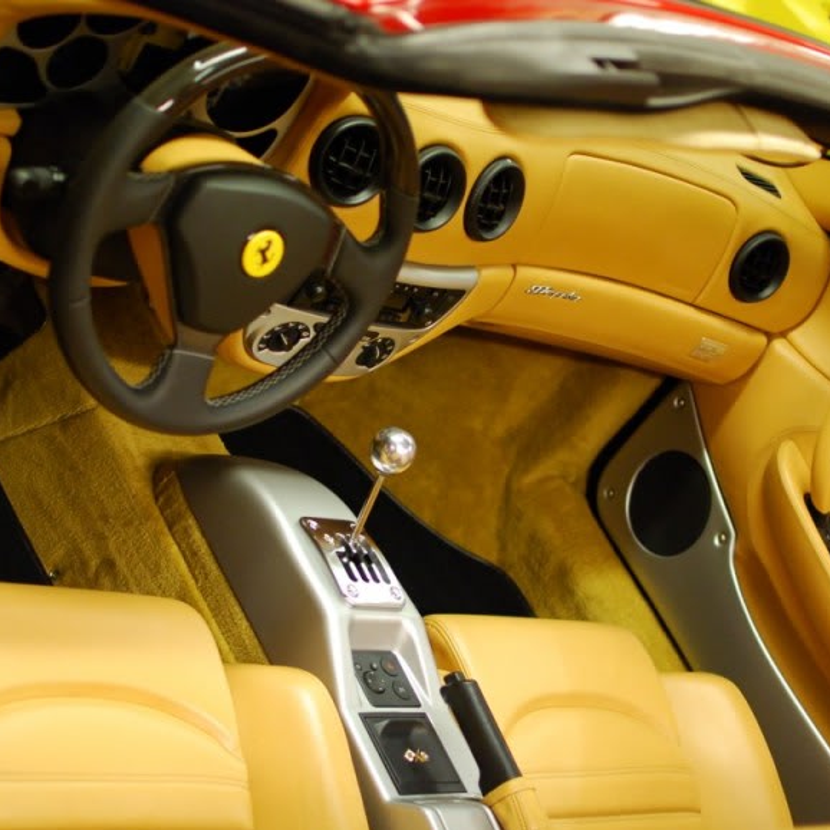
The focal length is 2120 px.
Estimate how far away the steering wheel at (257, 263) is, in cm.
185.1
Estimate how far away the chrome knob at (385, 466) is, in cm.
221.4
